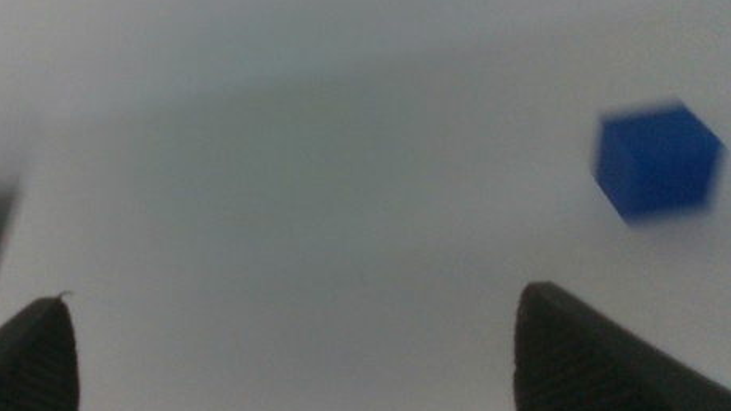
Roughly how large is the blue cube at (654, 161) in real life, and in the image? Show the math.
True span ≈ 6.8 cm
Opposite edges: (596, 172), (722, 150)
Span in the image = √((722 − 596)² + (172 − 150)²) = 128 px
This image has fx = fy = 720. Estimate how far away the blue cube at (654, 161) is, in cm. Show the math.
Depth = focal length × true span / span in the image = 720 × 6.8 / 128 = 38.2 cm
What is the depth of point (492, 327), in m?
0.371
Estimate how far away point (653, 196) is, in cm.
40.0
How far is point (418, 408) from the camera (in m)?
0.342
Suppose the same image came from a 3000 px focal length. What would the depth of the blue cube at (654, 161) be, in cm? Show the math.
Depth = focal length × true span / span in the image = 3000 × 6.8 / 128 = 159.4 cm
